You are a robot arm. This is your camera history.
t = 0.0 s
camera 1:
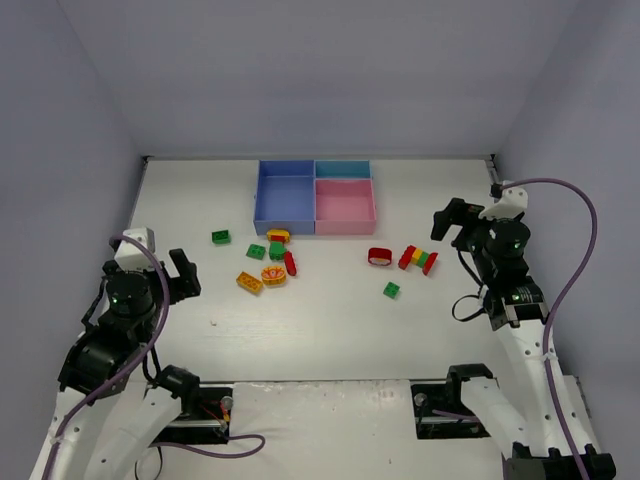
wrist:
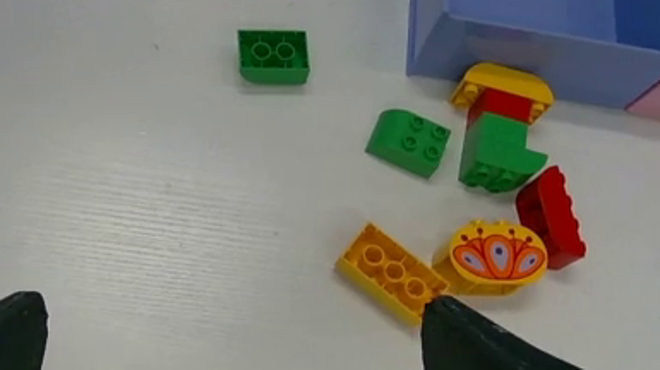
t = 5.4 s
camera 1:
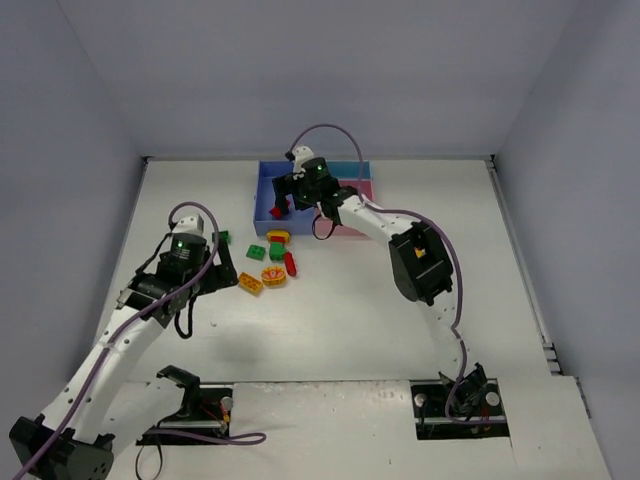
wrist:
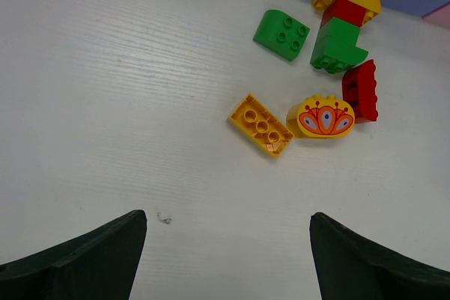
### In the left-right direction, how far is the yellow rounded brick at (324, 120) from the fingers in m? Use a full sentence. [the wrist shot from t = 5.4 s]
The off-center distance of the yellow rounded brick at (324, 120) from the gripper centerline is 0.092 m to the right.

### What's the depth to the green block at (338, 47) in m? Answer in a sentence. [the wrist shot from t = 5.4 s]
The distance between the camera and the green block at (338, 47) comes out to 0.285 m.

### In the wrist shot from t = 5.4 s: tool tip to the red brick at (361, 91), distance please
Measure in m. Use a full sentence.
The separation between the fingertips and the red brick at (361, 91) measures 0.226 m.

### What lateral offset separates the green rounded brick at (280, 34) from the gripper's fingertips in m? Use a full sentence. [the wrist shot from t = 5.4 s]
The left/right gap between the gripper fingers and the green rounded brick at (280, 34) measures 0.047 m to the right.

